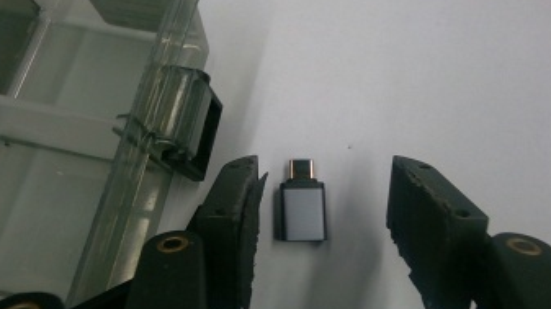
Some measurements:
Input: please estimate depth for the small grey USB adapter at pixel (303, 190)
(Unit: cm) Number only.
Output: 11.4
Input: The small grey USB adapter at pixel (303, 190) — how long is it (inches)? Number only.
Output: 1.0
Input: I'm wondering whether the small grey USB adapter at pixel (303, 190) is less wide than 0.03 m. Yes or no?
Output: Yes
